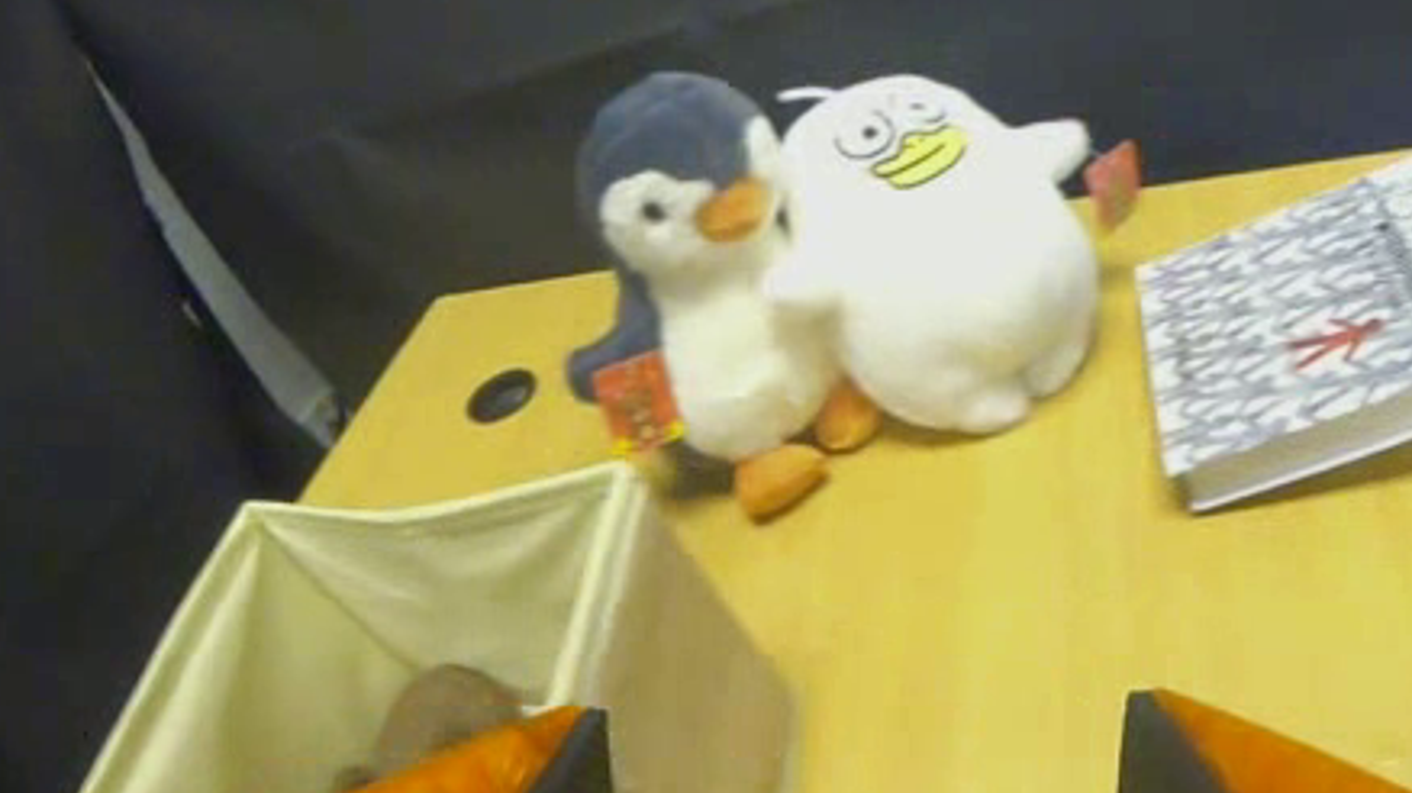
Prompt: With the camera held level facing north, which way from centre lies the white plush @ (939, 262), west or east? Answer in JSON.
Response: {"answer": "east"}

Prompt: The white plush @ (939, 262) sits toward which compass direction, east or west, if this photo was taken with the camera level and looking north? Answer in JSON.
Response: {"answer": "east"}

